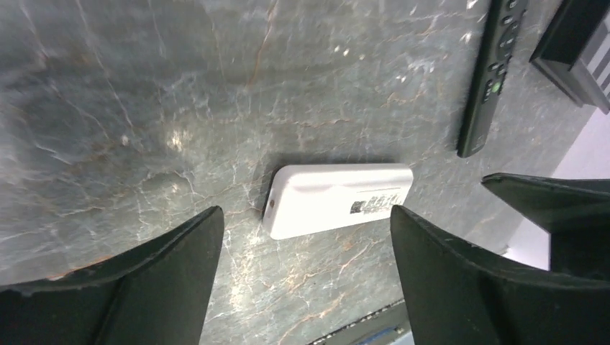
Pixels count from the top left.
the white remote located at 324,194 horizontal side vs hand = right
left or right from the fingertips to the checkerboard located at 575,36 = right
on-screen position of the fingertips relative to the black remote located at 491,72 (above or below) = below
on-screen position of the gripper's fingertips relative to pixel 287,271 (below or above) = above
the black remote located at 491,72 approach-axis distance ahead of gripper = 15 centimetres
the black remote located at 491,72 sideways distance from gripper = 16 centimetres right
